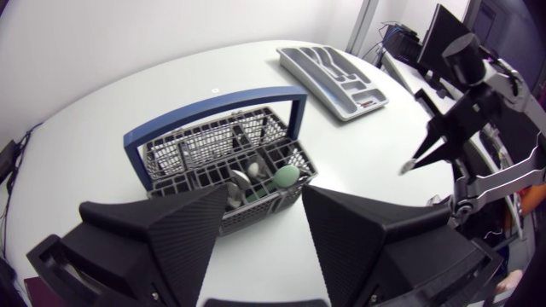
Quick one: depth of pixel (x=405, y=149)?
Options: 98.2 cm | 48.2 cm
48.2 cm
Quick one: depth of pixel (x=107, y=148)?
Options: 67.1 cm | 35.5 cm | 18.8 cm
35.5 cm
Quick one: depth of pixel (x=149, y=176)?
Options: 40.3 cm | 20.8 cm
20.8 cm
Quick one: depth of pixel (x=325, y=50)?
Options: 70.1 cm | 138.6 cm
70.1 cm
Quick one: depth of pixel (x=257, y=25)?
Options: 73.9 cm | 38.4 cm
73.9 cm
